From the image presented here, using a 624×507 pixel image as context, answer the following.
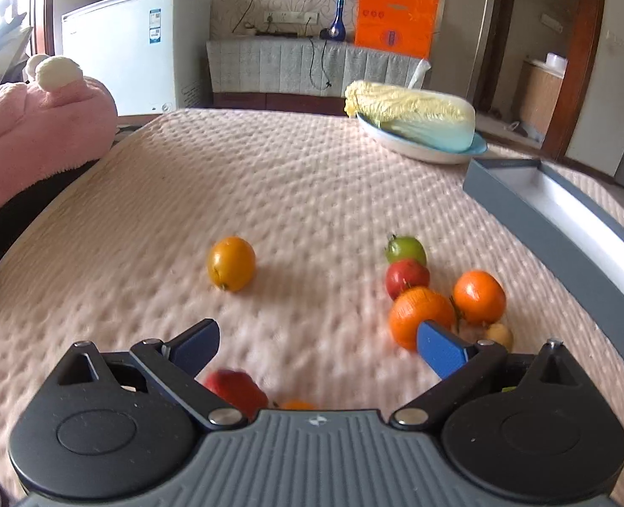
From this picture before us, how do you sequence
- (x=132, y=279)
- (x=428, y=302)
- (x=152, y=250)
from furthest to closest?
(x=152, y=250), (x=132, y=279), (x=428, y=302)

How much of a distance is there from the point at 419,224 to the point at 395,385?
165mm

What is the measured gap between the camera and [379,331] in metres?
0.192

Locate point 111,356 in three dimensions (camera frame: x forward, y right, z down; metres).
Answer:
(0.084, -0.066, 0.034)

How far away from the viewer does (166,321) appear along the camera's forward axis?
182 millimetres

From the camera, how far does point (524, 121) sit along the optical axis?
2551mm

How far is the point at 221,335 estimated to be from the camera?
18.0 cm

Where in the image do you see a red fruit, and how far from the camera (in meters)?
(235, 389), 0.129 meters

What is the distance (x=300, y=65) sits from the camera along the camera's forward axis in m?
1.474

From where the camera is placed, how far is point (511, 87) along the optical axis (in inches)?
102.25

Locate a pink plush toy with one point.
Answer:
(44,120)

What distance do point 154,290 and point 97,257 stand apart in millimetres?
71

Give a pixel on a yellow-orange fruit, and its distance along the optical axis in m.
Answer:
(231,263), 0.193 m

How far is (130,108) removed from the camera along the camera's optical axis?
4.773ft

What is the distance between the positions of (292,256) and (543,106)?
3.277m

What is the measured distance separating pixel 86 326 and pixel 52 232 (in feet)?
0.457

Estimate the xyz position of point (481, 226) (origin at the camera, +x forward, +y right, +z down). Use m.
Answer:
(0.292, 0.175, -0.028)

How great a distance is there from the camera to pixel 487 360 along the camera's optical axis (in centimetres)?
8.1

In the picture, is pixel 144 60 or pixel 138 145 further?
pixel 144 60

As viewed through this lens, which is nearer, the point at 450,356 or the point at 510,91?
the point at 450,356
